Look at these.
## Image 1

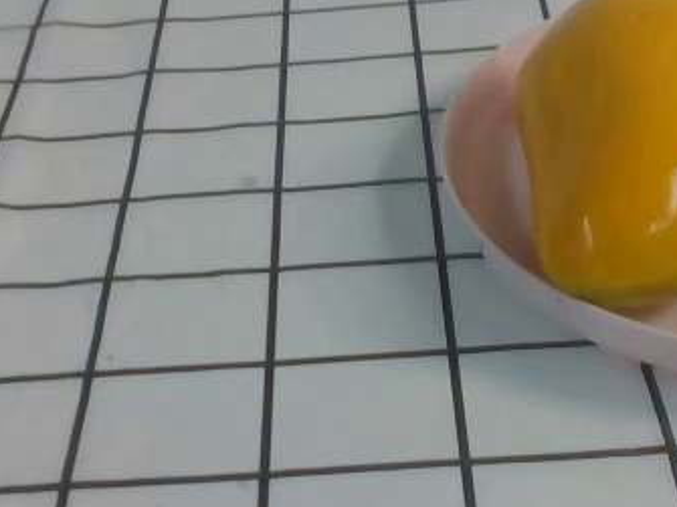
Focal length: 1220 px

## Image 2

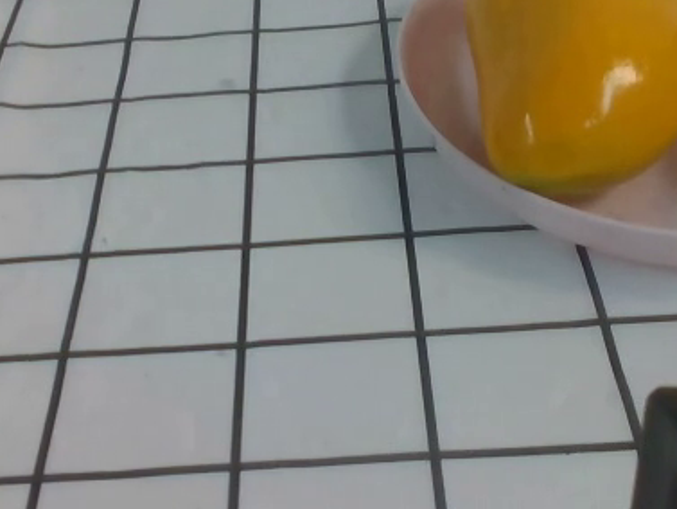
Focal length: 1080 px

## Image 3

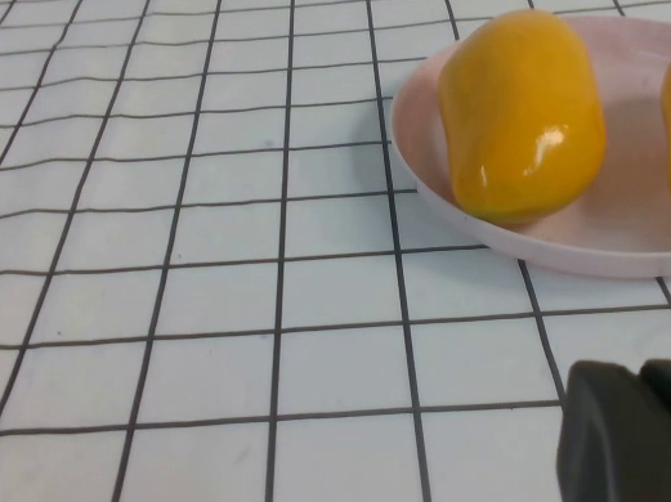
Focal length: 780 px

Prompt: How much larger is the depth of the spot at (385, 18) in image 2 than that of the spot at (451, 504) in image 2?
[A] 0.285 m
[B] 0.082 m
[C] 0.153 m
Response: [C]

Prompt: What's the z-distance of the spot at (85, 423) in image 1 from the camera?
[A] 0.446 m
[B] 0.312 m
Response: [B]

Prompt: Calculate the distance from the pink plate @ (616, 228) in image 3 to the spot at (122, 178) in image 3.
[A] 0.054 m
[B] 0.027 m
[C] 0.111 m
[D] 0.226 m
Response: [D]

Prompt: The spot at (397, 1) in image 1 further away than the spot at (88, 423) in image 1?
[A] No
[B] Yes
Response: [B]

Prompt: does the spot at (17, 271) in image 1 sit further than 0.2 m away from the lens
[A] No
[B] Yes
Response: [B]

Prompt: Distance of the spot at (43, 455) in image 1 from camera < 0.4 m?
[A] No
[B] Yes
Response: [B]

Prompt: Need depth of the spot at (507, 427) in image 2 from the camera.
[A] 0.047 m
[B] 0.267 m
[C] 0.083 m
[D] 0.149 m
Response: [B]

